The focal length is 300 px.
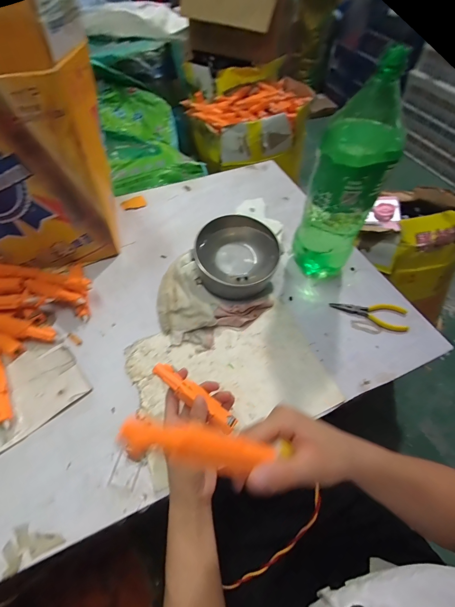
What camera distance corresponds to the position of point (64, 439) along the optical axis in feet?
1.248

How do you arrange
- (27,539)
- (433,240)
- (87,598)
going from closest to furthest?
(27,539)
(433,240)
(87,598)

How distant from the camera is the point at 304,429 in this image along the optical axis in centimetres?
25.7

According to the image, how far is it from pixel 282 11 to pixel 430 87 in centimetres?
87.9

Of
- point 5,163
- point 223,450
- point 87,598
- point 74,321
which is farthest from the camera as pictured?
point 87,598

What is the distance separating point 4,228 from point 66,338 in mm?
186

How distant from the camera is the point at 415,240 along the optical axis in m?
0.566

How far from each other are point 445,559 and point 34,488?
19.32 inches

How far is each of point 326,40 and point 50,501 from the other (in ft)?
6.874

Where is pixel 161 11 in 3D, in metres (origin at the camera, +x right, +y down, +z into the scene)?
(-0.219, -0.969, 0.989)

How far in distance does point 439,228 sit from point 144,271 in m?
0.572

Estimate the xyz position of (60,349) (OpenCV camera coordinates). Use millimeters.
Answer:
(-255, 70, 455)

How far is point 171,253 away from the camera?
58.1 cm

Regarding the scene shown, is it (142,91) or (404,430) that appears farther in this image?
(404,430)

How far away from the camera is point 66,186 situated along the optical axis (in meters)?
0.431

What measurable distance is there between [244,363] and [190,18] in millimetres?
1024

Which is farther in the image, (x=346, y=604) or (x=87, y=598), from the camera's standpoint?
(x=87, y=598)

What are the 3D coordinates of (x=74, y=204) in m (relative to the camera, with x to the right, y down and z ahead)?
(-0.234, -0.152, 0.457)

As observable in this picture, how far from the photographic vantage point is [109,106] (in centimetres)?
91.6

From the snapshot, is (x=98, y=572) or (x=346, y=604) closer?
(x=346, y=604)

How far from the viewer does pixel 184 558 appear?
0.988ft

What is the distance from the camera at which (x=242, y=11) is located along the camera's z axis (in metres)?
0.803

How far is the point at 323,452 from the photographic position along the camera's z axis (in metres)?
0.243
